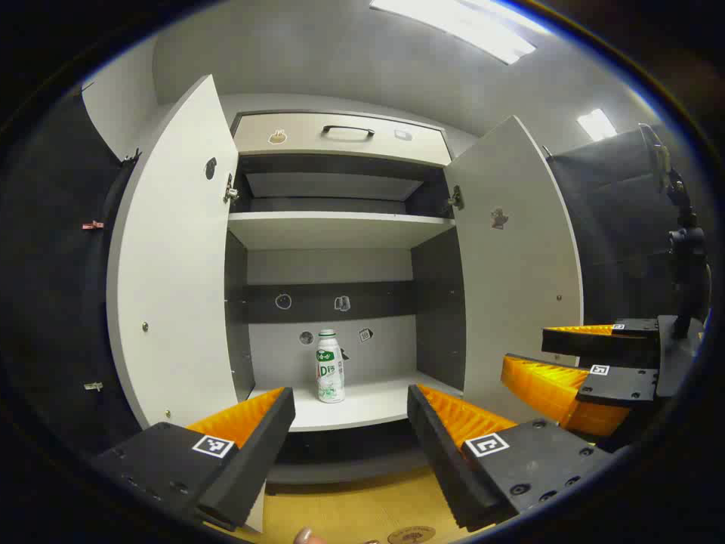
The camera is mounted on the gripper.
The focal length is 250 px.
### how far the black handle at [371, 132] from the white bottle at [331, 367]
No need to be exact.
64 cm.

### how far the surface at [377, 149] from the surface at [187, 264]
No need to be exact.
48 cm.

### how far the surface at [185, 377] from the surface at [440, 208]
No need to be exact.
64 cm.

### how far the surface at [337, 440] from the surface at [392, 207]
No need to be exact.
85 cm.

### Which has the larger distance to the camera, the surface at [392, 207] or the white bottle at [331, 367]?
The surface at [392, 207].

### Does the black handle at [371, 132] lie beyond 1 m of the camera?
Nope.

